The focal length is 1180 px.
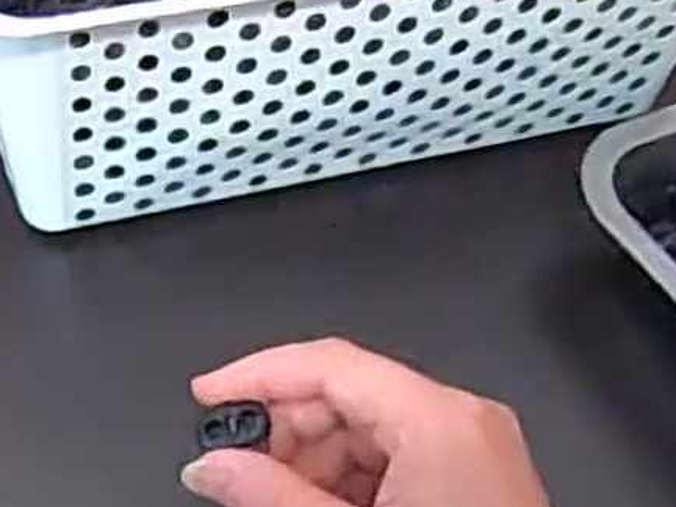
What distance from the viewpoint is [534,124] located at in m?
0.494

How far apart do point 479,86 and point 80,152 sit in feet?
0.507

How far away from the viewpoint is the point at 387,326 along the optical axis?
51.0 cm

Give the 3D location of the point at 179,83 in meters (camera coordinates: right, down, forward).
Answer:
(-0.055, -0.058, 0.397)

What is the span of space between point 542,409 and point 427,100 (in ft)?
0.440

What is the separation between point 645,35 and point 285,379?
8.80 inches

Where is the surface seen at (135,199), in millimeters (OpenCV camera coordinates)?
(-77, -20, 438)

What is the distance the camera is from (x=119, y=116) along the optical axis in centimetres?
39.9

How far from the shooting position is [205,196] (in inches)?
17.67

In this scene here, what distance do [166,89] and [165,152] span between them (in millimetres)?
31

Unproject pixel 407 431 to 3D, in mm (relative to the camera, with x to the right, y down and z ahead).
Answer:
(17, 47, 323)

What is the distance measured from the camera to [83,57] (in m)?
0.369

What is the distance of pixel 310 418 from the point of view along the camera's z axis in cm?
34.9

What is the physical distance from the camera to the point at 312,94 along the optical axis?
0.423 m

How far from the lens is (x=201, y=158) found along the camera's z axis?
43.0 cm

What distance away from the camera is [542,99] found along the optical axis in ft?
1.578
